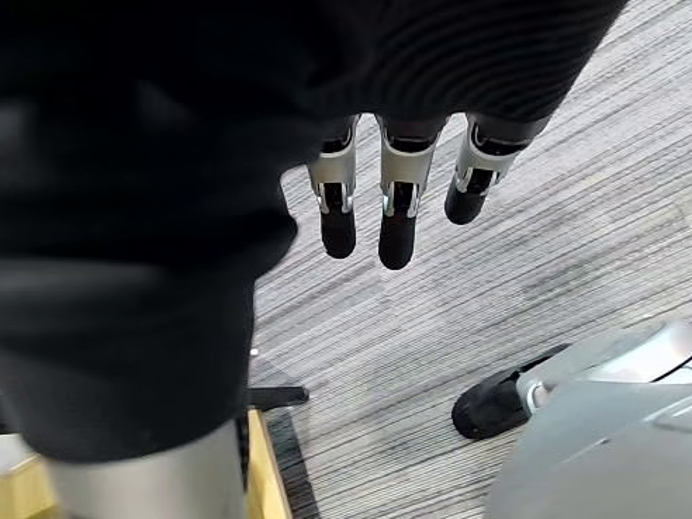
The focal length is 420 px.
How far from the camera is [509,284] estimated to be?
1.785 ft

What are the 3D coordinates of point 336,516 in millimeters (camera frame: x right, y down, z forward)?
(-13, 362, 581)

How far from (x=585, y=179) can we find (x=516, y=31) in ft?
1.799

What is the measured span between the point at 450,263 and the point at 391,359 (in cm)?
15.9

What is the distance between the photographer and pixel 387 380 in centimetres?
59.1

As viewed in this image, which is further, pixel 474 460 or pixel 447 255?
pixel 447 255

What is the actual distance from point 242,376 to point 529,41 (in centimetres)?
6.9

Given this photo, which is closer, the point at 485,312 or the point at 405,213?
the point at 405,213

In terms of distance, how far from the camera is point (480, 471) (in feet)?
1.676

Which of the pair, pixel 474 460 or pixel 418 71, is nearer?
pixel 418 71

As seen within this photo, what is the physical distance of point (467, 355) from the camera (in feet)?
1.798

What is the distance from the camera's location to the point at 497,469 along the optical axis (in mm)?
503

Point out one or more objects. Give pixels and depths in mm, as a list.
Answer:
- floor (604, 176): 523 mm

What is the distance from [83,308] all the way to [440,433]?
1.855 ft

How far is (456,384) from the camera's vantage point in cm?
54.6

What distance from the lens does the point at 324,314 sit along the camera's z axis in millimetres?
661

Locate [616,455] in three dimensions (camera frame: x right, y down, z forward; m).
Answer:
(0.065, 0.047, 0.097)

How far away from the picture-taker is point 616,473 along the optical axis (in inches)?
3.67
